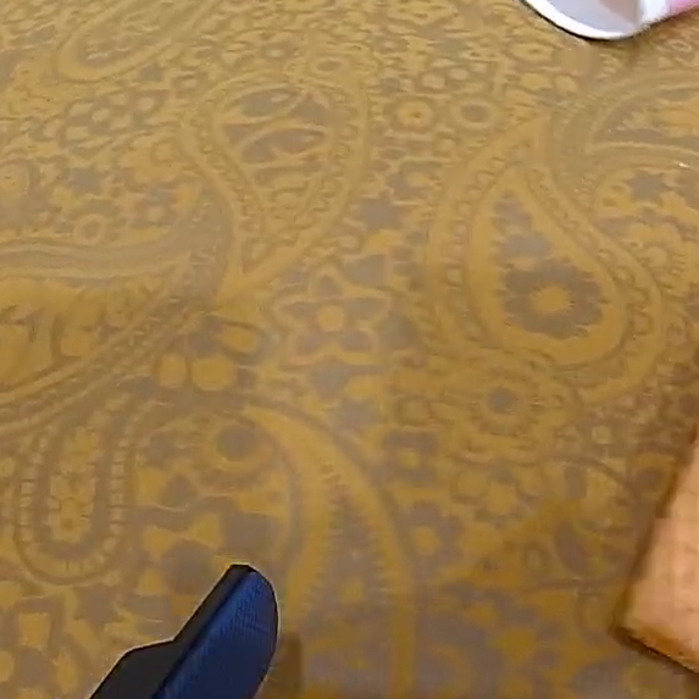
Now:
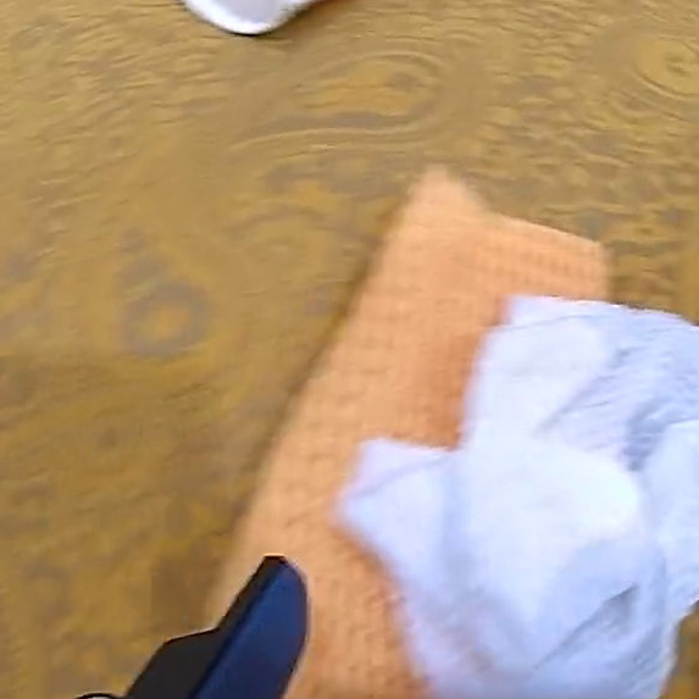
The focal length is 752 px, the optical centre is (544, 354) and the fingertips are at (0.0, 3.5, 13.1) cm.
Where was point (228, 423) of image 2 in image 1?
[622, 405]
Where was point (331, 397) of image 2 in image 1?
out of view
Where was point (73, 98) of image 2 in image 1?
[409, 56]
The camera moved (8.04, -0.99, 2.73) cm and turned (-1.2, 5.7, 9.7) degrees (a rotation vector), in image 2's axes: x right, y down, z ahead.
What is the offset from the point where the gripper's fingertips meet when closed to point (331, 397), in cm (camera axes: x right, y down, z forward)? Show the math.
Same point in image 1: out of view, so can't triangulate
Depth by eye ≈ 16.1 cm
Right of the camera = (x - centre x) × depth / focal length = (331 - 544) × 16.1 / 752 = -4.6 cm
Down from the camera = (y - centre y) × depth / focal length = (397 - 354) × 16.1 / 752 = 0.9 cm
From the fingertips = (right, down, depth) - fingertips = (-4.6, 0.9, 16.1) - (0.0, 3.5, 13.1) = (-4.6, -2.6, 3.0) cm
Would closing now pinch that exact spot? no
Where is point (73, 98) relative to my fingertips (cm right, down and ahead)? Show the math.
Same point in image 1: (409, 56)
Lens distortion: too large to triangulate
Depth by eye ≈ 22.9 cm
Right of the camera ≈ -17.6 cm
Down from the camera ≈ -9.6 cm
From the fingertips = (right, down, depth) - fingertips = (-17.6, -9.6, 22.9) - (0.0, 3.5, 13.1) = (-17.6, -13.1, 9.8) cm
Would closing now pinch that exact spot? no
